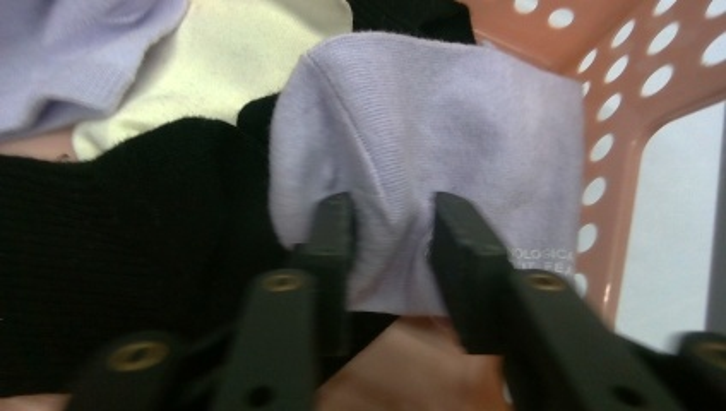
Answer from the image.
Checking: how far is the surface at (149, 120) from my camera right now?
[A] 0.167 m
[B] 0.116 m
B
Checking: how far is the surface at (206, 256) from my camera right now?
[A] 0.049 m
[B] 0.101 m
B
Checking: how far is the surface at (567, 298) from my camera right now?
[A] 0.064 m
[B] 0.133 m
A
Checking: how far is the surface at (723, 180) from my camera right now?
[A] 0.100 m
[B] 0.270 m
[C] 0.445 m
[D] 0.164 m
D
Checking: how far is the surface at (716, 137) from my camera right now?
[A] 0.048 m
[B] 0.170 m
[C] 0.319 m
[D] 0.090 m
B
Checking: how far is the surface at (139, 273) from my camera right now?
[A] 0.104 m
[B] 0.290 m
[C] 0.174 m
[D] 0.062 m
A
